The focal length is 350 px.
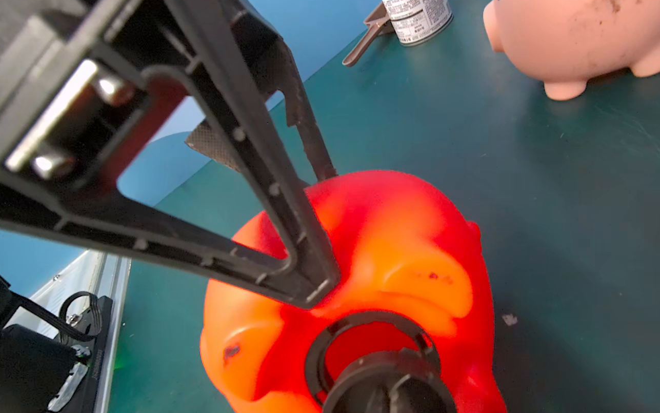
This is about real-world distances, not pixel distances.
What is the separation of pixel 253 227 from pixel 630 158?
207 mm

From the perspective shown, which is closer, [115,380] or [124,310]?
[115,380]

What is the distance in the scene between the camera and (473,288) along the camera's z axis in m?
0.109

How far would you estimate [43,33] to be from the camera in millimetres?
73

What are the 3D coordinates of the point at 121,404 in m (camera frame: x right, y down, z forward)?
(-0.157, 0.143, 0.289)

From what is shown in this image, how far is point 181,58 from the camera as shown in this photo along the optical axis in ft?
0.267

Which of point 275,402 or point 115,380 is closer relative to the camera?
point 275,402

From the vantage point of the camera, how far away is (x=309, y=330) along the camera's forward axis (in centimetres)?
10.5

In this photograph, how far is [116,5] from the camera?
0.072 meters

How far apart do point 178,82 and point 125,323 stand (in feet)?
1.178

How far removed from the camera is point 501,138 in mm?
246

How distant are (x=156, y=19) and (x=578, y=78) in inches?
9.78

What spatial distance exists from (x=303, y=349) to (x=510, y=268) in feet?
0.415

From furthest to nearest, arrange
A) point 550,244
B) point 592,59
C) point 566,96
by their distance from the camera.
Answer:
point 566,96 → point 592,59 → point 550,244

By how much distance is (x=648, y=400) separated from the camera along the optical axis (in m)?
0.110

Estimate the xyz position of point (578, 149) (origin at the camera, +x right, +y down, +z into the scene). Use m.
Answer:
(0.159, -0.034, 0.200)

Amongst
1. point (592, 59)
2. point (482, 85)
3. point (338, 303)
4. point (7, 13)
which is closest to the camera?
point (7, 13)

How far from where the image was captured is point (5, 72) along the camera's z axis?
0.247ft

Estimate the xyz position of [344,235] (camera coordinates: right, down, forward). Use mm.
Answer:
(5, 9, 110)

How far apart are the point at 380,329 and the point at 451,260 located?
2.9 cm

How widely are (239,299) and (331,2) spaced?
575 mm

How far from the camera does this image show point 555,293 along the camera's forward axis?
0.153 metres

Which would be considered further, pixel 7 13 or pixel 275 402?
pixel 275 402
